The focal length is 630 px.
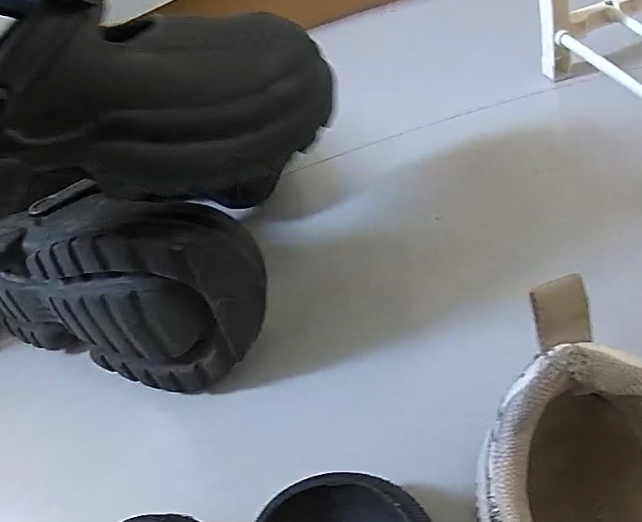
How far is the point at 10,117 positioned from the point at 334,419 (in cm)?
22.4

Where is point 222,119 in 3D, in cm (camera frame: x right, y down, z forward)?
(-4.3, -6.6, 28.0)

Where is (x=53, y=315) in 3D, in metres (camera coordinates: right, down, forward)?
(-0.174, 0.031, 0.382)

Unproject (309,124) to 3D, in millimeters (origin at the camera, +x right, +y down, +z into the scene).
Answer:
(-5, -68, 307)

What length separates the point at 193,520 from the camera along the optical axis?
28.5 centimetres

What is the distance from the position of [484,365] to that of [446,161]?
0.546ft

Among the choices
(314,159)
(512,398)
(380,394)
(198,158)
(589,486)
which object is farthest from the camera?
(314,159)

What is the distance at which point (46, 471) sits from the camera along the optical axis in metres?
0.37

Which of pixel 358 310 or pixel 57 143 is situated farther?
pixel 358 310

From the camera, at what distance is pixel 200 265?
0.32 metres

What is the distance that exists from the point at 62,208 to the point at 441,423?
0.27m

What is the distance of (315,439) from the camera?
0.33 meters

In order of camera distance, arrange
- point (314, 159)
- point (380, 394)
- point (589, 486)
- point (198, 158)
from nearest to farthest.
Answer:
point (589, 486) → point (198, 158) → point (380, 394) → point (314, 159)

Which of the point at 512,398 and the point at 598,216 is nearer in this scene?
the point at 512,398

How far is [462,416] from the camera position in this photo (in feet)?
1.02

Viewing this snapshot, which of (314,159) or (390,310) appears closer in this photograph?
(390,310)

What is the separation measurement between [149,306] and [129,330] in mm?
25

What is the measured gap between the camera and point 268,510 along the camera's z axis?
0.26 m

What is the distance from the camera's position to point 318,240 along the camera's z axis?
423 mm

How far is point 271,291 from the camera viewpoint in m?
0.41

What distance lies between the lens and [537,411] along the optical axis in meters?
0.20

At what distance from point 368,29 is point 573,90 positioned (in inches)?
8.63

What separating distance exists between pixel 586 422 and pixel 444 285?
146 millimetres
